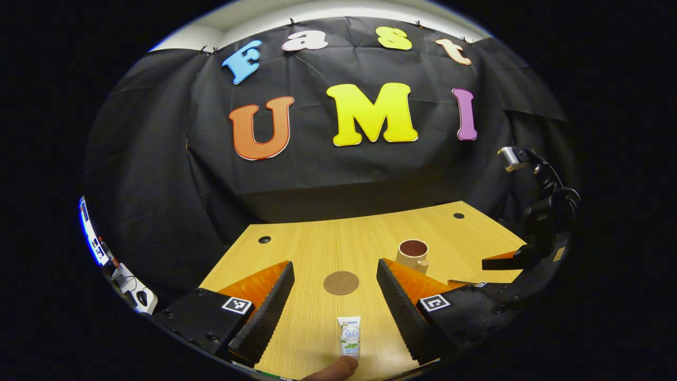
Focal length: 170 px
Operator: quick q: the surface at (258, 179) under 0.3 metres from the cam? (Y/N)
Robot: N
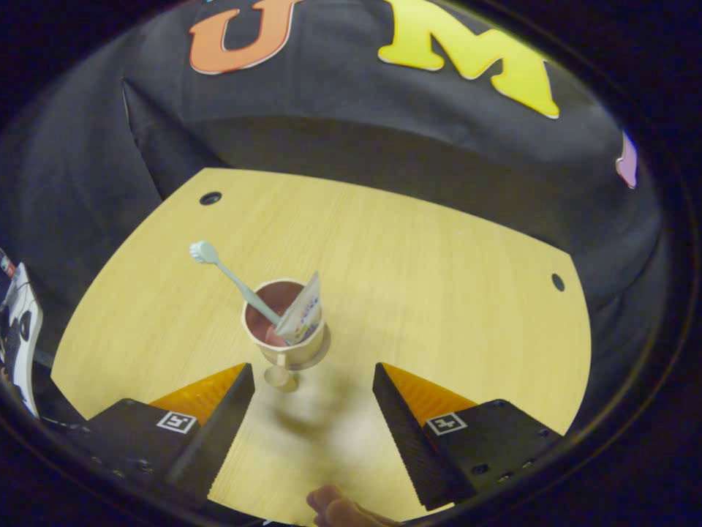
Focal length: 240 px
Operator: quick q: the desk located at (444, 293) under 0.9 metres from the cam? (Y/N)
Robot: Y
